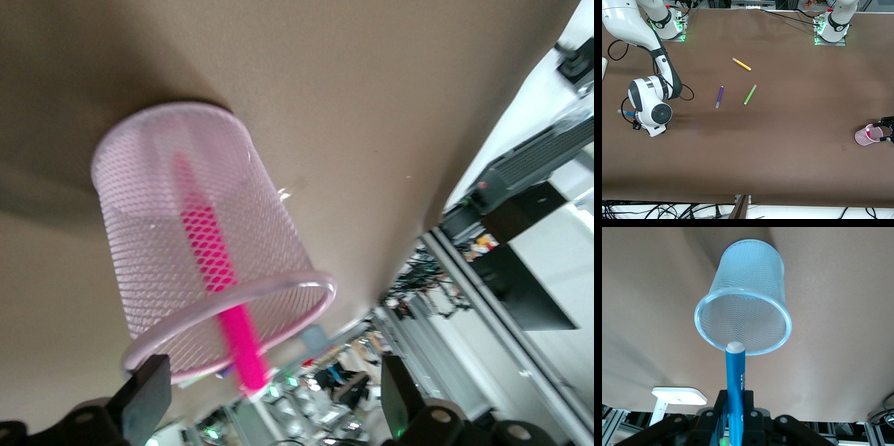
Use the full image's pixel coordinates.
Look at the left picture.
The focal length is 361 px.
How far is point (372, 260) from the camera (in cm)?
78.7
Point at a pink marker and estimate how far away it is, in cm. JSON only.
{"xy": [216, 280], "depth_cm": 14.0}
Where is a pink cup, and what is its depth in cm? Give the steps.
Pixel: (149, 199)
Edge pixels: (114, 267), (298, 237)
Size in the image = √((298 - 114)² + (267 - 237)²) = 186 px
Actual size ≈ 8.1 cm
Depth = focal length × actual size / size in the image = 361 × 8.1 / 186 = 15.7 cm
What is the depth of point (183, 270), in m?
0.141
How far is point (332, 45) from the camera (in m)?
0.186
